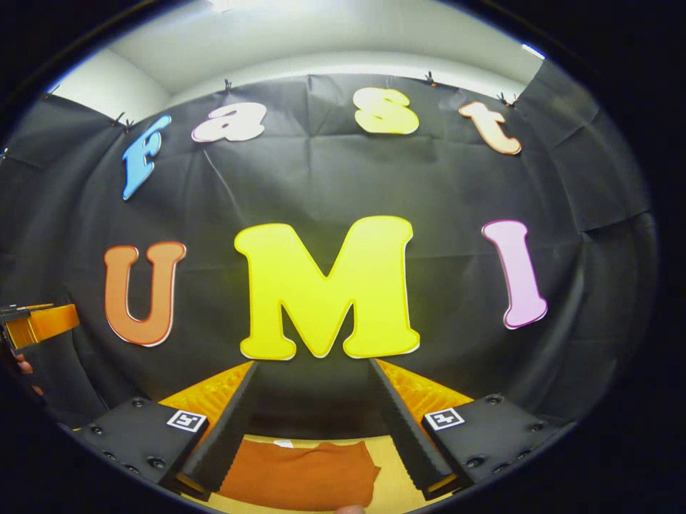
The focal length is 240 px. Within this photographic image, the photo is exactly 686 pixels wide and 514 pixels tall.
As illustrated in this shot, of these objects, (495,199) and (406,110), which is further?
(406,110)

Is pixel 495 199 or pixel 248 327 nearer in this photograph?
pixel 248 327

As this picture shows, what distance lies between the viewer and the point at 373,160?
1.705ft

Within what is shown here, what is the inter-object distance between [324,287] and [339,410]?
305 mm

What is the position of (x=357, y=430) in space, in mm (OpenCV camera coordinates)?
(52, 461, 390)

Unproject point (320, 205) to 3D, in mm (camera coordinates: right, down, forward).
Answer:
(-45, -123, 464)

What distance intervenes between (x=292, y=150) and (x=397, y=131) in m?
0.311

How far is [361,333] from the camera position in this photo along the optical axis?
399mm

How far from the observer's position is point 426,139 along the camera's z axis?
560 mm

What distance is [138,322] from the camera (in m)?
0.375

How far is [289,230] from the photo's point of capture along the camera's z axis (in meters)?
0.441

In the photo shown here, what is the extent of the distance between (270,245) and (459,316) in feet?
1.372

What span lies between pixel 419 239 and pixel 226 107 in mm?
770

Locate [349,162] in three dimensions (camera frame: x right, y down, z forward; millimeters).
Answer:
(20, -259, 511)

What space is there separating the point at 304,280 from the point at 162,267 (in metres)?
0.352

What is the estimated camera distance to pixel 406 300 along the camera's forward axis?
415 millimetres

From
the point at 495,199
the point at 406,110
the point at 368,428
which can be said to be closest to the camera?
the point at 368,428

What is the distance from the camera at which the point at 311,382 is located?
0.381 metres

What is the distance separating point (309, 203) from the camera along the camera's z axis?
46.5cm

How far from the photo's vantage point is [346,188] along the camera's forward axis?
484mm

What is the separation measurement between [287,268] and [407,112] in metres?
0.663

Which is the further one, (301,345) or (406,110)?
(406,110)

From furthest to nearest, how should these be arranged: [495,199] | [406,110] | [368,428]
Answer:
[406,110], [495,199], [368,428]
